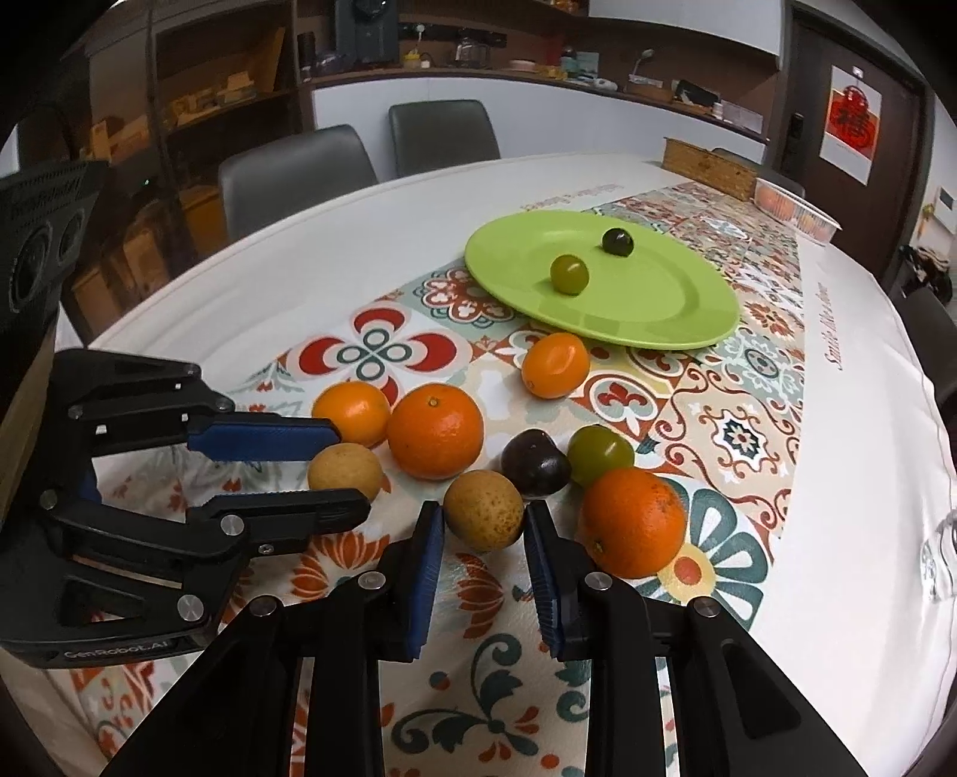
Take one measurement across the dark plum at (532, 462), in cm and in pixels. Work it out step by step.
True size: about 2.8 cm
Endpoints: (512, 438), (556, 492)
Apparent size = sqrt((556 - 512)^2 + (492 - 438)^2) = 70 px
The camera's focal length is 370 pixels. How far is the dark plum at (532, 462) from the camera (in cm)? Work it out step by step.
Distance from the camera = focal length * true size / apparent size = 370 * 2.8 / 70 = 14.8 cm
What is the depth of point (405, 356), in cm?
20.9
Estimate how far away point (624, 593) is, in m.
0.071
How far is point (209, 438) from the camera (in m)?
0.102
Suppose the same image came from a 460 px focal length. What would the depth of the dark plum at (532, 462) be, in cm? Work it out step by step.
Distance from the camera = focal length * true size / apparent size = 460 * 2.8 / 70 = 18.4 cm
